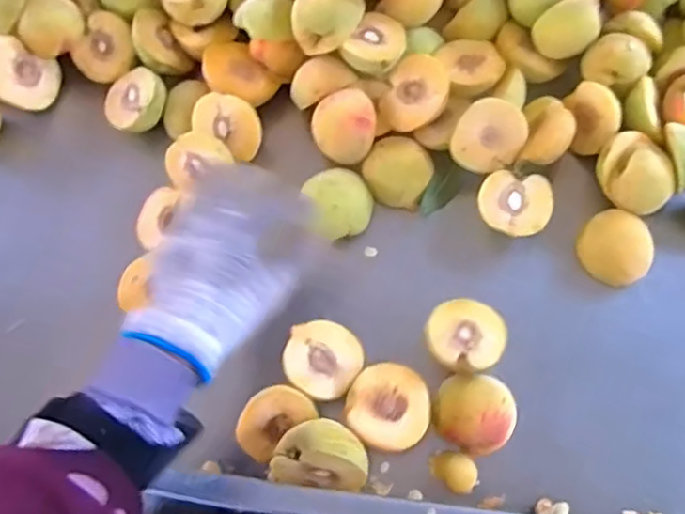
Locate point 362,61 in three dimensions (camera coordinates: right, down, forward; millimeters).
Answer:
(22, -171, 568)

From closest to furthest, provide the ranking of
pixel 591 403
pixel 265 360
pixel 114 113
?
pixel 591 403 → pixel 265 360 → pixel 114 113

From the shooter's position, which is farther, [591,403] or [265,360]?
[265,360]

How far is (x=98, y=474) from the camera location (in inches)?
14.31

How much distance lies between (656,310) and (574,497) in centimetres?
17.5

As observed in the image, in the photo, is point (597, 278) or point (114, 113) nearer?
point (597, 278)

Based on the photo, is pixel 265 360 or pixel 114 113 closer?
pixel 265 360

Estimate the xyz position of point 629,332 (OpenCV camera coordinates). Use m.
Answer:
(0.248, 0.065, 0.509)

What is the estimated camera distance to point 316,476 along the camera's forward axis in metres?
0.47

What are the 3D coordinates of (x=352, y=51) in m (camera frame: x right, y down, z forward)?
(0.013, -0.178, 0.563)

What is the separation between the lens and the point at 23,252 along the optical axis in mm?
599

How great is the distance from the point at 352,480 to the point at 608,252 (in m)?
0.29

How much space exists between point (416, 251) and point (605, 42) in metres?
0.25

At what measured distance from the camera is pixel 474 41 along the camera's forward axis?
0.59m

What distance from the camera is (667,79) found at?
0.55 m

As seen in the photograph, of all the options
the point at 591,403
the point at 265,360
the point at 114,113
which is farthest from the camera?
the point at 114,113

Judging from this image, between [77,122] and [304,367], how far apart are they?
0.35m

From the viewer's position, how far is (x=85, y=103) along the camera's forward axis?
66.4 cm

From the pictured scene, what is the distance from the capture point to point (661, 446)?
471 mm

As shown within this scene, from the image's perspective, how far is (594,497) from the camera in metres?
0.46

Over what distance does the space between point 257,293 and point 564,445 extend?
0.28 meters

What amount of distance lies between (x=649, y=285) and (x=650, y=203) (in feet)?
0.24

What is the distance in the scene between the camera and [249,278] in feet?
1.40
